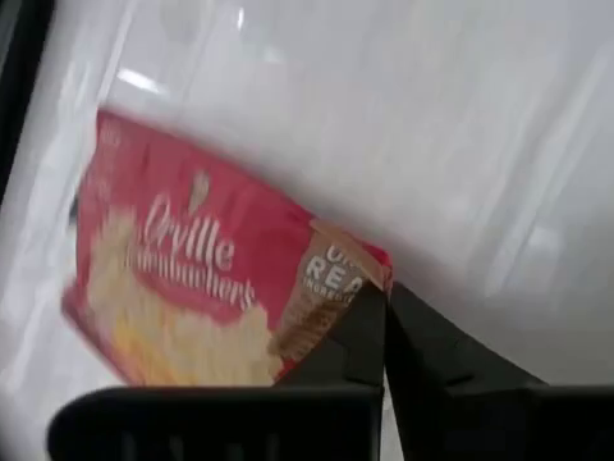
Which is further off, the spot at pixel [233, 121] or the spot at pixel [548, 306]?

The spot at pixel [233, 121].

Distance between the spot at pixel [233, 121] and the spot at pixel [457, 115] please
Give it in centimeters.

9.2 cm.

How far is the spot at pixel [548, 306] away from the spot at pixel [17, 40]? Give it in centimeters.

31.9 cm.

Find the depth of the spot at pixel [422, 122]. Give it in centimeters.

12.4 cm.

in the picture how much farther away the spot at pixel [250, 306] is than the spot at pixel [457, 115]
Give it in centimeters.

2.1 cm.

What distance separates the spot at pixel [243, 67] from the camera? Give it in centimeters.

17.2 cm.

Depth reading at the spot at pixel [17, 40]? Give it in centimeters.

26.7 cm.

